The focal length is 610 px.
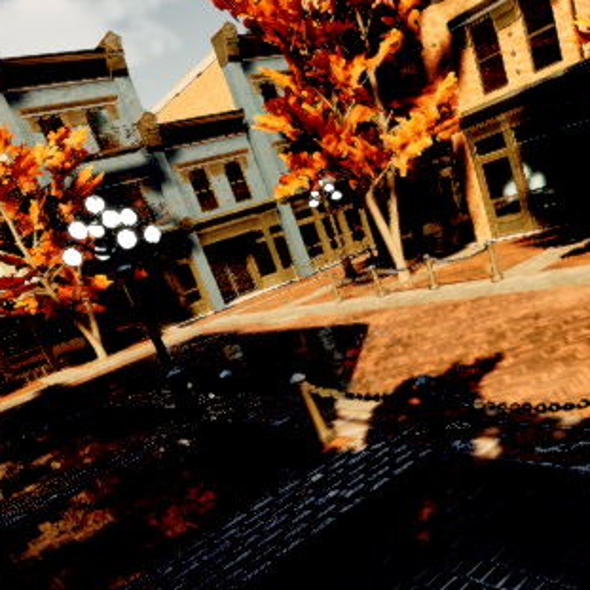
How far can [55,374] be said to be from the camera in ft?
83.9

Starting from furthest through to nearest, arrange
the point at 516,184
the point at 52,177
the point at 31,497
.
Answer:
the point at 52,177
the point at 516,184
the point at 31,497

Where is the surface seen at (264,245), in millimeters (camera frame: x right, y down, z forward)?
(-1302, -2232, 31344)

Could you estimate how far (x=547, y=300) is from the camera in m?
10.4

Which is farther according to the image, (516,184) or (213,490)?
(516,184)

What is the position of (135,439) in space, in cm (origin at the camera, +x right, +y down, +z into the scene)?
(-262, 245, 1047)

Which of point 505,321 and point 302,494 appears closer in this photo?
point 302,494

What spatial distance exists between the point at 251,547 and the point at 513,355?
4730 mm

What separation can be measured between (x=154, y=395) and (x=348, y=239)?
821 inches

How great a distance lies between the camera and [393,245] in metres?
17.7

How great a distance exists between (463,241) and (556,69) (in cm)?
613

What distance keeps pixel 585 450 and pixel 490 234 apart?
16075 mm

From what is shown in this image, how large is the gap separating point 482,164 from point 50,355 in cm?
1817

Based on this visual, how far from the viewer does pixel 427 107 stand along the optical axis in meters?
17.6

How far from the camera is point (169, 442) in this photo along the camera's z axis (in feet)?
31.3

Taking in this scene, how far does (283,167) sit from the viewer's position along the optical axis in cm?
3221

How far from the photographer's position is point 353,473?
5825mm

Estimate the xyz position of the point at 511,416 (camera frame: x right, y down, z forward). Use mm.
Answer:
(2159, 1195, 5730)

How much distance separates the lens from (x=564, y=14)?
52.7ft

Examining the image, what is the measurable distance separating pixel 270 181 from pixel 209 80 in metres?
5.76

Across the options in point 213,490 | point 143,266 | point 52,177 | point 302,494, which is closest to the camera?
point 302,494

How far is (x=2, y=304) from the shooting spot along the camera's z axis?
933 inches

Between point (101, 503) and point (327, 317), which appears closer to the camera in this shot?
point (101, 503)
